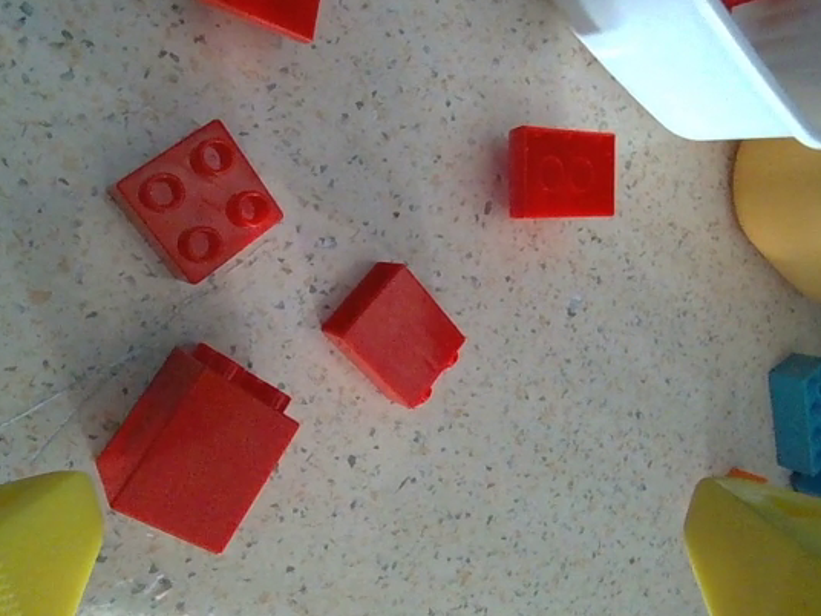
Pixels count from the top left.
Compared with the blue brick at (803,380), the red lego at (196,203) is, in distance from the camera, closer.
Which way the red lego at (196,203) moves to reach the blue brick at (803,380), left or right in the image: right.
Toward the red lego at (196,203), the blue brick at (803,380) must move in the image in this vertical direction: up.
